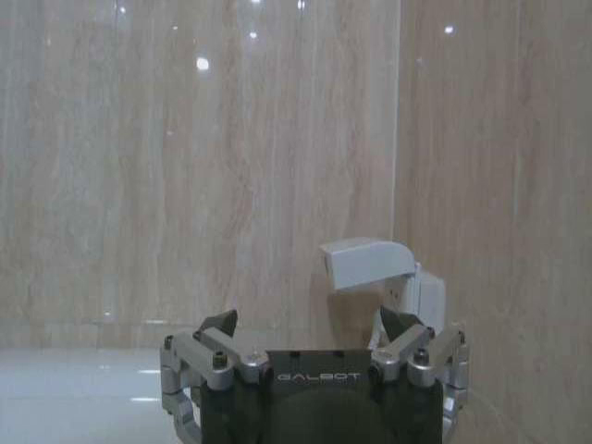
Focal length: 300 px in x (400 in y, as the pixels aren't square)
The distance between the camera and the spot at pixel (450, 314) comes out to 35.4 cm.
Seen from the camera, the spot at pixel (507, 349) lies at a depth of 27.1 cm.
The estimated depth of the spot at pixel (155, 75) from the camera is 49.1 cm.
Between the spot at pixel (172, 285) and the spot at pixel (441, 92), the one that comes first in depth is the spot at pixel (441, 92).
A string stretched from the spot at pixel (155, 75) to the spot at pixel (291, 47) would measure 23.3 cm.
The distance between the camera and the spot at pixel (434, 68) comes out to 39.7 cm.
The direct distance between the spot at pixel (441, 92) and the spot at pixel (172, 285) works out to 43.7 cm.
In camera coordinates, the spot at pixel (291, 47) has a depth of 52.4 cm.
